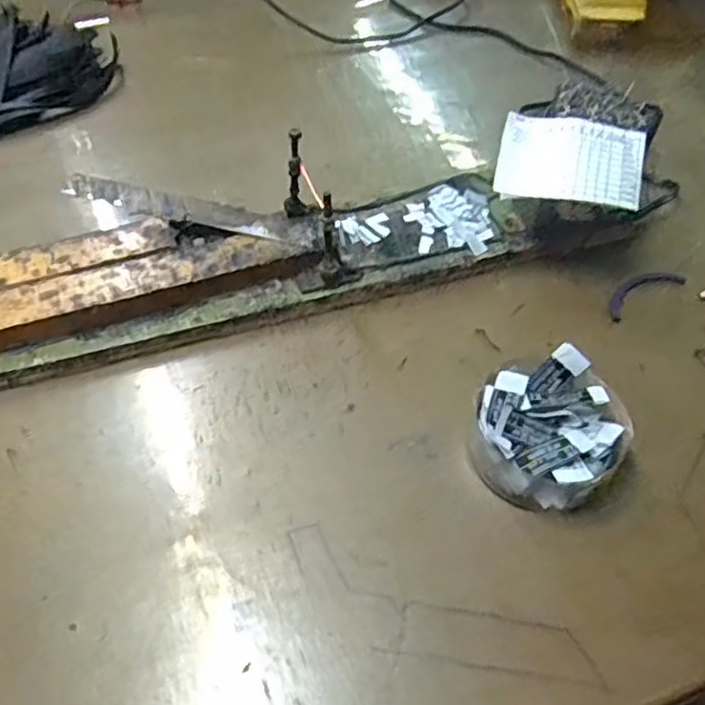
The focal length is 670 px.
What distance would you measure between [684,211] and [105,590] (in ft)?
1.885

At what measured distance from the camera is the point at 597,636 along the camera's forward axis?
0.383 metres

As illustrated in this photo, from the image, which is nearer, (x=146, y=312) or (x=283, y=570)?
(x=283, y=570)

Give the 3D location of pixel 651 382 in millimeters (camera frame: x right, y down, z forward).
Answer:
(219, 22, 492)

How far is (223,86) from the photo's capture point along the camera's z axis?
755mm

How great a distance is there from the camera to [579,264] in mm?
557

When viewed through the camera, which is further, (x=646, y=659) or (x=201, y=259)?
(x=201, y=259)

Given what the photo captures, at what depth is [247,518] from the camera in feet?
1.384

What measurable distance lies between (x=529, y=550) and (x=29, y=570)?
0.301m

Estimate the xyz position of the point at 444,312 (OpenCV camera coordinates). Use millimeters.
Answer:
(73, -31, 534)

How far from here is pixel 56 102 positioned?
701mm

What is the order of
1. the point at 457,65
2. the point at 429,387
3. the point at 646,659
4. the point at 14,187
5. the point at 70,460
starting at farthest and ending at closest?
the point at 457,65 → the point at 14,187 → the point at 429,387 → the point at 70,460 → the point at 646,659

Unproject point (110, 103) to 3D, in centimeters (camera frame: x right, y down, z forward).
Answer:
(-26.3, -27.1, 73.0)

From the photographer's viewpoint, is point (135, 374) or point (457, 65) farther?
point (457, 65)

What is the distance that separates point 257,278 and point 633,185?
29.0cm

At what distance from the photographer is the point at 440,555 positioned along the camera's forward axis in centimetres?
41.3

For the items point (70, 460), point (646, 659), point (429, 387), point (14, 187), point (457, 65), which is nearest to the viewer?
point (646, 659)

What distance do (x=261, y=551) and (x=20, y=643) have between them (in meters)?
0.139

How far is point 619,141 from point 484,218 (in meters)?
0.122

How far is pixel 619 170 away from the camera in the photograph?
1.636ft

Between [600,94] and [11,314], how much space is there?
1.521 feet

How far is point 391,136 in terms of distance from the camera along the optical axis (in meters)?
0.665

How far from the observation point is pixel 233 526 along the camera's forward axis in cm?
41.8
